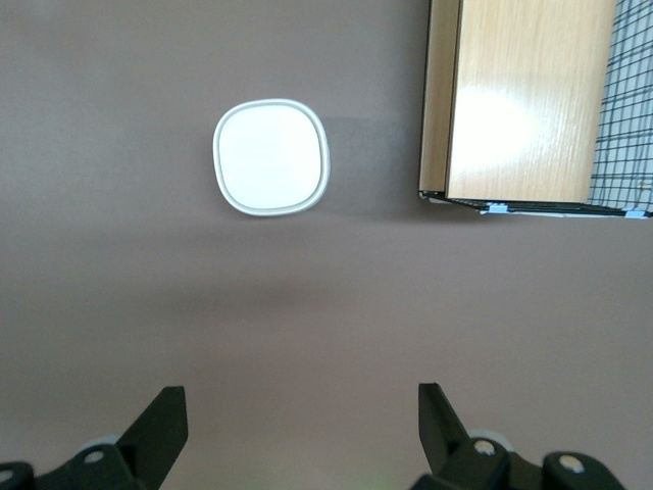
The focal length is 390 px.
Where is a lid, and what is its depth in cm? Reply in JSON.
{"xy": [270, 150], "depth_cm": 44.6}
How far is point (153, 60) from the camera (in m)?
0.561
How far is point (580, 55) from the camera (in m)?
0.400
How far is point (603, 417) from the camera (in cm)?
64.5
